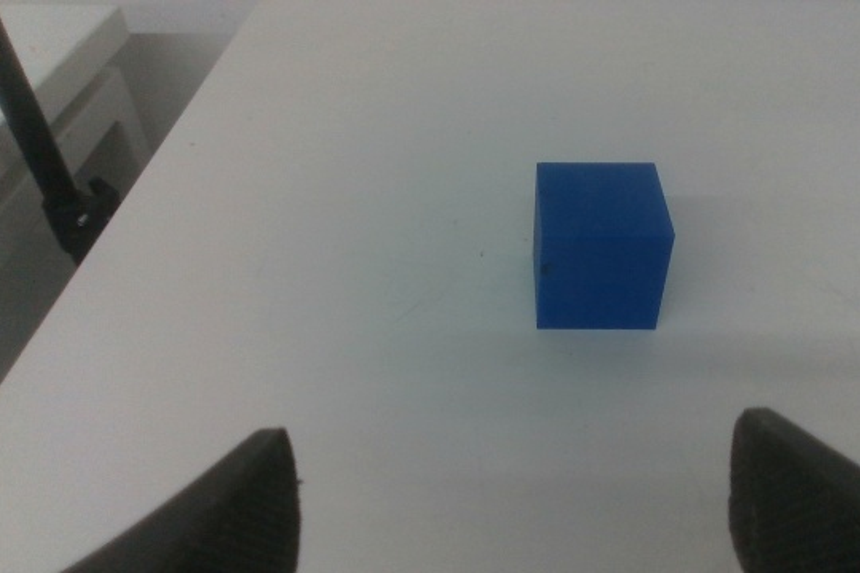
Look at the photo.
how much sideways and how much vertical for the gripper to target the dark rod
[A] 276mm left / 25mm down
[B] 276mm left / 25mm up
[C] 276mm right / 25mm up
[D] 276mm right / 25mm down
B
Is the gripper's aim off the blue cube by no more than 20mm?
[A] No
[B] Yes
A
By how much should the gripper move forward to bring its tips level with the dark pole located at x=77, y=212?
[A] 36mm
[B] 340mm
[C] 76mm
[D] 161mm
B
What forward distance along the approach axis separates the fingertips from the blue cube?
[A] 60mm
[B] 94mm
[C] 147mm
C
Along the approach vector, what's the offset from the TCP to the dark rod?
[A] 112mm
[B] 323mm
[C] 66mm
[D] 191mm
B
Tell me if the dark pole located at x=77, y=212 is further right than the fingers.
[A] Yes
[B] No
B
